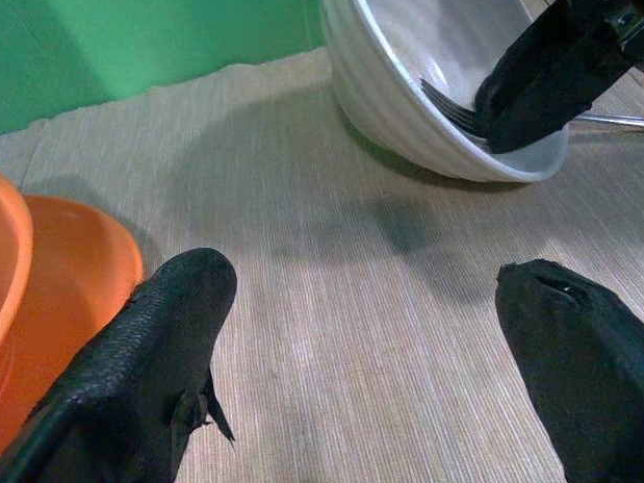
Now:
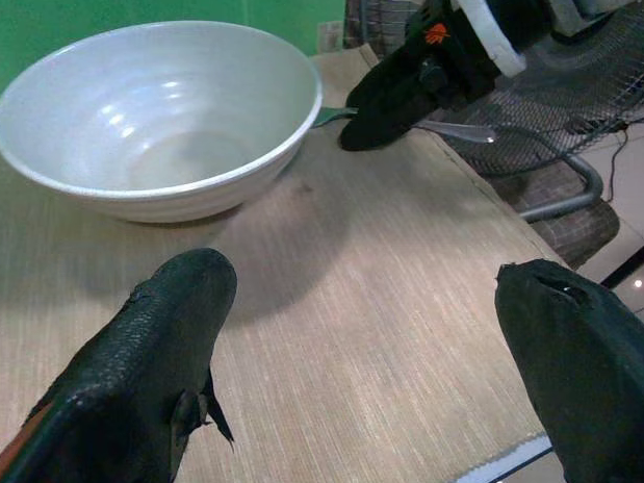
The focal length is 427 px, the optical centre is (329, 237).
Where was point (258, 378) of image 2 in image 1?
[441, 343]
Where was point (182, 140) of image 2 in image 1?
hidden
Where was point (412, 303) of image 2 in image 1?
[626, 278]
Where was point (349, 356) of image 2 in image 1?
hidden
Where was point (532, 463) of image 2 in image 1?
out of view
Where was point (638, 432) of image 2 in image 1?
on the gripper
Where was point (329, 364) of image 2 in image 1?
hidden
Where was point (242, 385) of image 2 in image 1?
[425, 349]
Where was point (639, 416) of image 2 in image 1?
on the gripper
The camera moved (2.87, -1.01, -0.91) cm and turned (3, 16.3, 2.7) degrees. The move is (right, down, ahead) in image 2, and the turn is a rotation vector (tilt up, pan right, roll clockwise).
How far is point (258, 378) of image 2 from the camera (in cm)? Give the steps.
In image 1: (441, 343)
Lens distortion: small
Corrected for the turn = (441, 343) rotated by (-3, -16.3, -2.7) degrees = (323, 361)
Disparity in x = 323 − 258 = 65 px
Pixels from centre = 323 − 329 = -6 px
Depth = (focal length × move right − pixels from centre × move ahead) ÷ disparity = (427 × 2.87 − (-6) × (-0.91)) ÷ 65 = (1225.49 − 5.46) ÷ 65 = 1220.03 ÷ 65 = 18.8 cm
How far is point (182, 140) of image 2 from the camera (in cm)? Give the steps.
In image 1: hidden, so can't triangulate
Depth ≈ 27.2 cm
